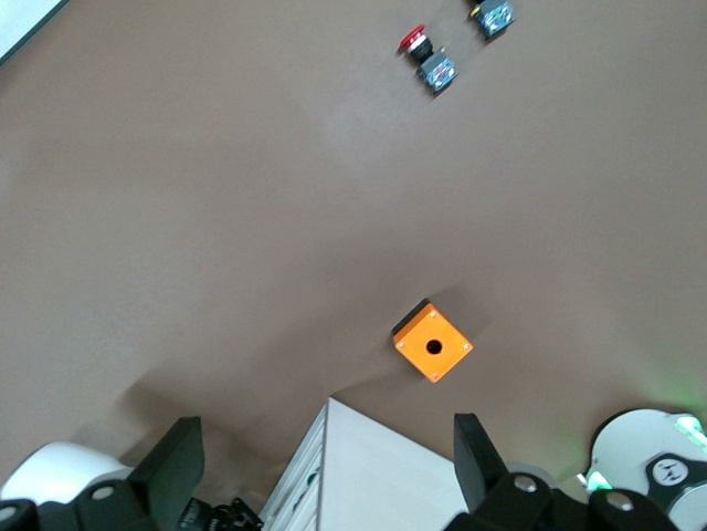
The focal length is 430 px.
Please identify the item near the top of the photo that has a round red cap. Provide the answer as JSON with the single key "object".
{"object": "push button"}

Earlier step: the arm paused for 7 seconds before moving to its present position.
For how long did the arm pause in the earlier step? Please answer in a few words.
7 seconds

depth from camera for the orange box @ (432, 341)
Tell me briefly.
In this image, the depth of the orange box @ (432, 341) is roughly 57.5 cm.

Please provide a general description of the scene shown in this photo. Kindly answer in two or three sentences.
An orange, square-faced object with a dark round hole lies on a plain surface, and small components with bluish translucent parts are near the top edge. Black gripper fingers enter from the bottom, with a white angular object between them. A white rounded device with green lights is partly visible at the lower right.

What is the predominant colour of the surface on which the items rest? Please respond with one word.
Beige

